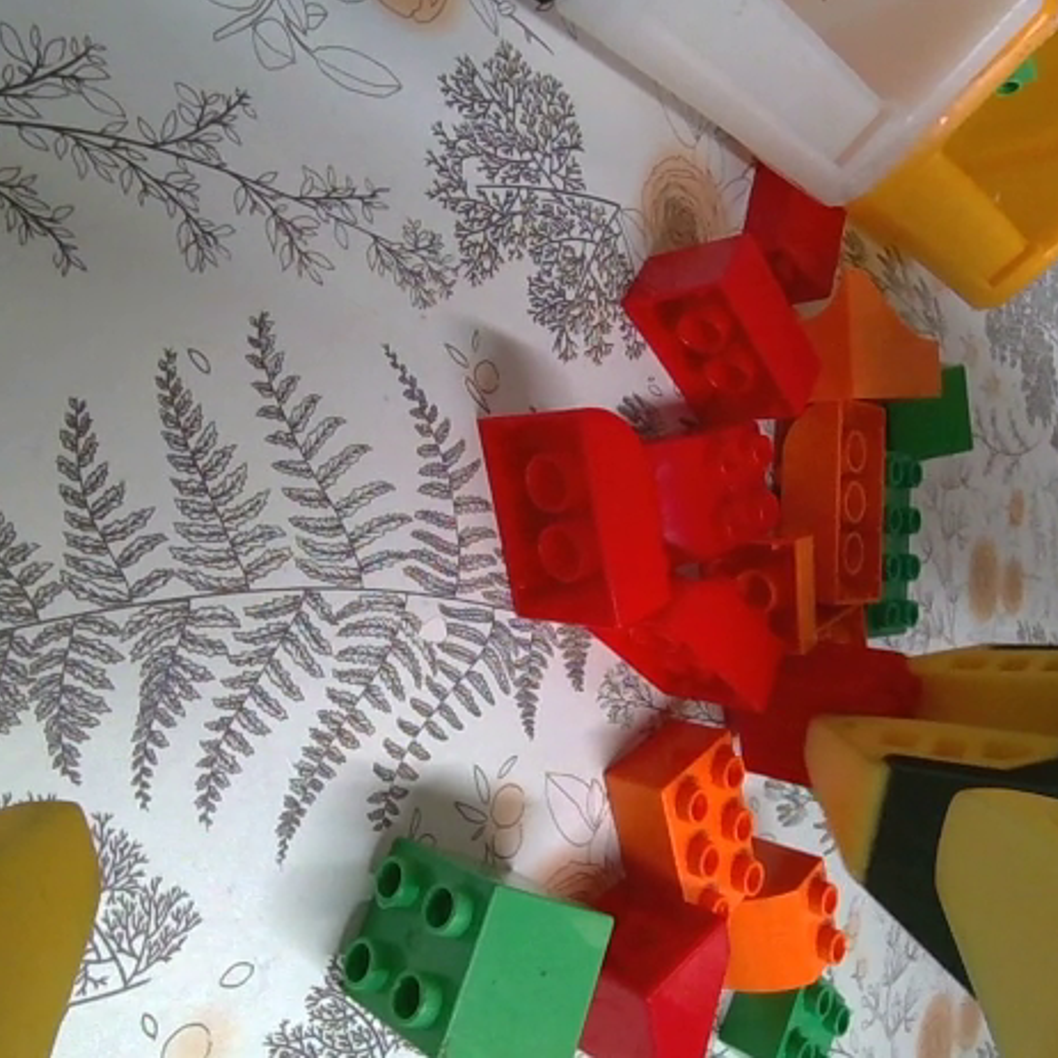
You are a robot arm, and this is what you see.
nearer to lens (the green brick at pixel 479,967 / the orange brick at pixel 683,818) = The green brick
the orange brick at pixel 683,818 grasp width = 3 centimetres
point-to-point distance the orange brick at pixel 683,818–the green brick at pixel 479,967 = 8 centimetres
